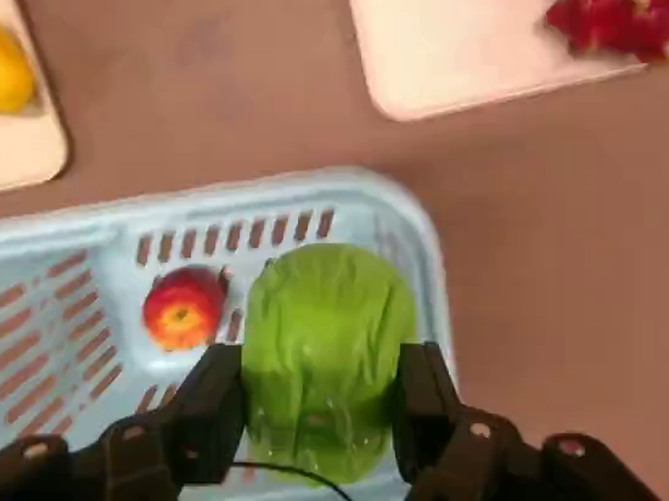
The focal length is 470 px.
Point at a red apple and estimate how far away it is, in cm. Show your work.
Location: (183, 307)
Edges: (142, 309), (223, 309)
Apparent span = 223 - 142 = 81 px
Physical span ≈ 6.5 cm
Distance from the camera = focal length * physical span / apparent span = 470 * 6.5 / 81 = 37.7 cm
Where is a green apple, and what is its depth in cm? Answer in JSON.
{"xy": [325, 343], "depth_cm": 12.3}
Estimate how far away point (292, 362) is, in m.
0.12
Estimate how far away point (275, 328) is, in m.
0.13
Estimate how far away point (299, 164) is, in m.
0.43
